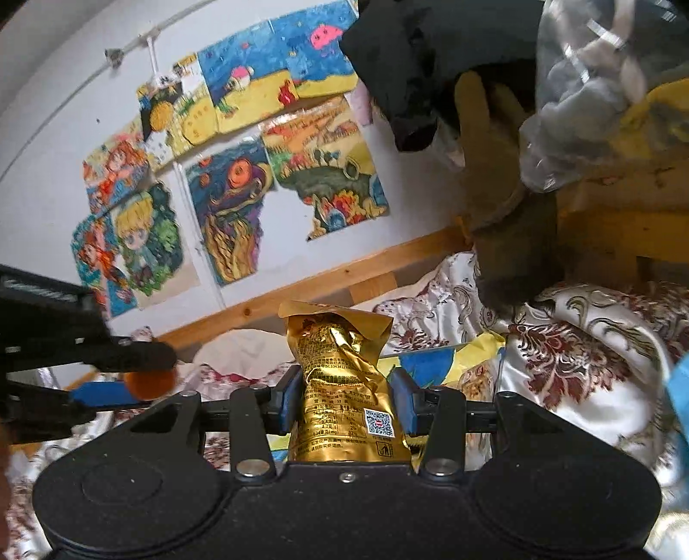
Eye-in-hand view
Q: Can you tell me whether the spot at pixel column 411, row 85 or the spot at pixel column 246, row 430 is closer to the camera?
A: The spot at pixel column 246, row 430
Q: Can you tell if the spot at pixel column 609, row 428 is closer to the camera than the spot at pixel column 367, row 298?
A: Yes
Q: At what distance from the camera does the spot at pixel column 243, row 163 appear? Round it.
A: 32in
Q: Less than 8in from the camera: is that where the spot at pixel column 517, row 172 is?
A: No
